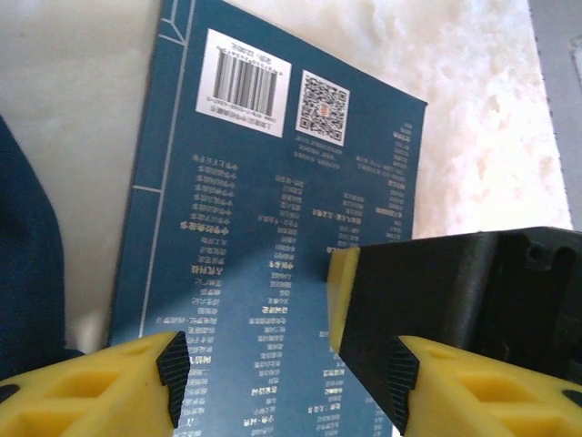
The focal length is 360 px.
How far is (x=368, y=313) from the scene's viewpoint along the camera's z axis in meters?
0.11

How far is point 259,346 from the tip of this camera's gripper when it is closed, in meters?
0.05

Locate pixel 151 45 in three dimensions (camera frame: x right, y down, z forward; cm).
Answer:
(-4.4, -5.9, 11.8)

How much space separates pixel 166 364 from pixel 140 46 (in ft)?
0.32

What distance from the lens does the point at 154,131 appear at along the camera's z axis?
117 mm

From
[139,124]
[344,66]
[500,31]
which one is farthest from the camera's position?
[500,31]

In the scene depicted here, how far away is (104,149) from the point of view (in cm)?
11.0

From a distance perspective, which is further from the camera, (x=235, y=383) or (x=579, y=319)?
(x=235, y=383)

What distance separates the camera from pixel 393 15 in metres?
0.18

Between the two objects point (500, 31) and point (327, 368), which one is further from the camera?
point (500, 31)

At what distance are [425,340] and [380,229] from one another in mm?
90

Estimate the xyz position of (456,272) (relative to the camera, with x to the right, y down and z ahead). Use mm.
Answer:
(41, 12, 86)

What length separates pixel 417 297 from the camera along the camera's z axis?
94 millimetres

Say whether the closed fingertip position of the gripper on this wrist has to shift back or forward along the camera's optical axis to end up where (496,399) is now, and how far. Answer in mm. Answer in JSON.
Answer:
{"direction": "back", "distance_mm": 23}

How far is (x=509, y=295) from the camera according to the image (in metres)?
0.08

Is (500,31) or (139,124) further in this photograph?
(500,31)

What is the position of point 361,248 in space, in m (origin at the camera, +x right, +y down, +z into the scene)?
(0.024, 0.009, 0.111)

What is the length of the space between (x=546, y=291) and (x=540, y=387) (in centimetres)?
2.3

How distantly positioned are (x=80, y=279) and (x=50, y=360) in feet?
0.08

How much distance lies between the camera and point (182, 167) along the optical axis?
0.403 feet

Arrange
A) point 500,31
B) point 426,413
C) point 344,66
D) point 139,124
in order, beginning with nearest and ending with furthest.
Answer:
point 426,413 < point 139,124 < point 344,66 < point 500,31

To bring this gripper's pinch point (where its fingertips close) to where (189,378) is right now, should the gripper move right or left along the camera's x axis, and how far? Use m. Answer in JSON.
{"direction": "left", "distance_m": 0.034}

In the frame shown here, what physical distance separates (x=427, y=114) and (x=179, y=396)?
18.5 centimetres

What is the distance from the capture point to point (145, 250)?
0.381 feet

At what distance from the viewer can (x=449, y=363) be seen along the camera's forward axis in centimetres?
7.4

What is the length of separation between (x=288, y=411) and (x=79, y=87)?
13.9 cm

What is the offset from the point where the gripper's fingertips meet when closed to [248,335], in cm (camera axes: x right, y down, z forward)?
(-1.5, 0.9, 4.1)
